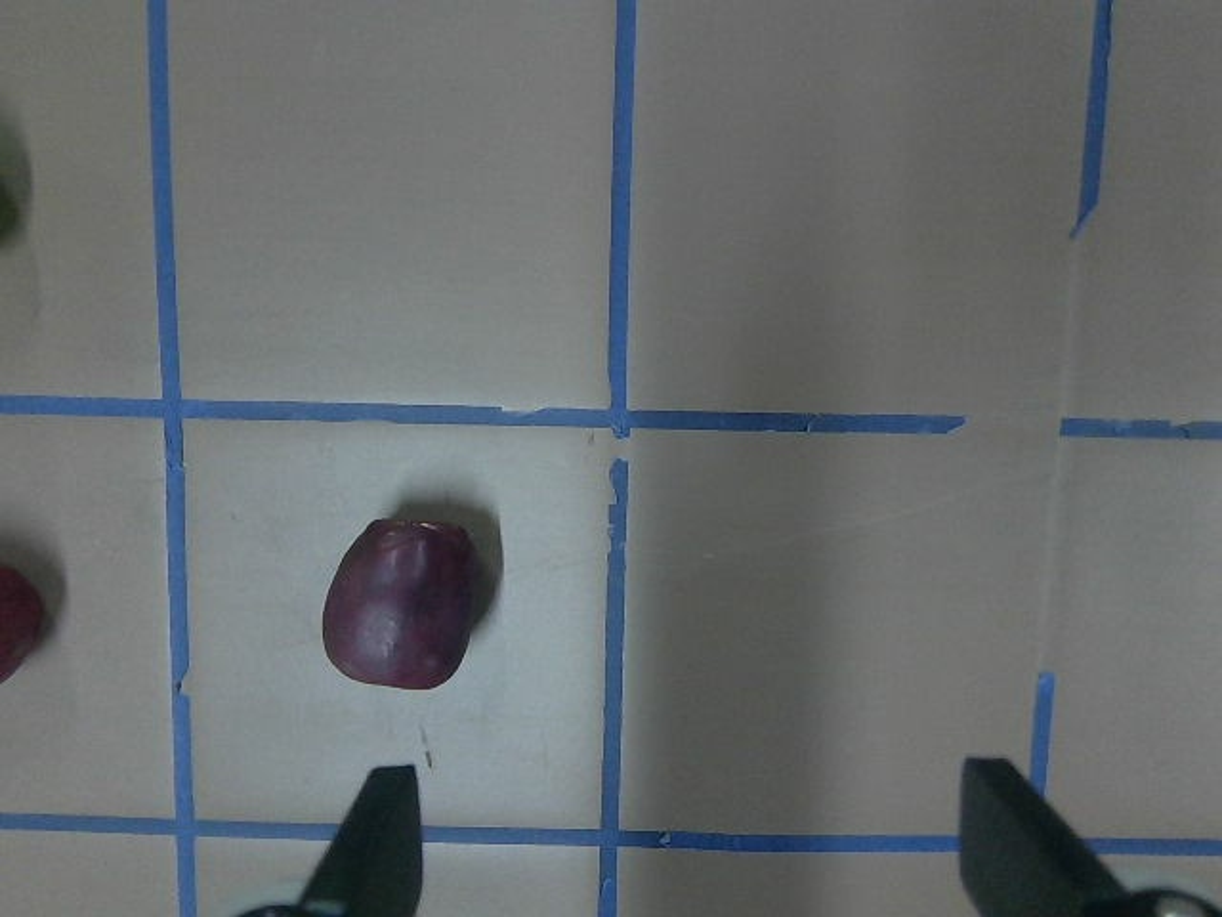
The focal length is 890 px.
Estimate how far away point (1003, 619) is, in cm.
48.6
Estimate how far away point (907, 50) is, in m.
0.45
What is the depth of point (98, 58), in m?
0.45
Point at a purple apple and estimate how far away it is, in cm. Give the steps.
Position in the image: (401, 600)
Edges: (392, 687), (405, 521)
Size in the image = √((405 - 392)² + (687 - 521)²) = 167 px
Actual size ≈ 8.0 cm
Distance from the camera = focal length · actual size / size in the image = 890 · 8.0 / 167 = 42.6 cm
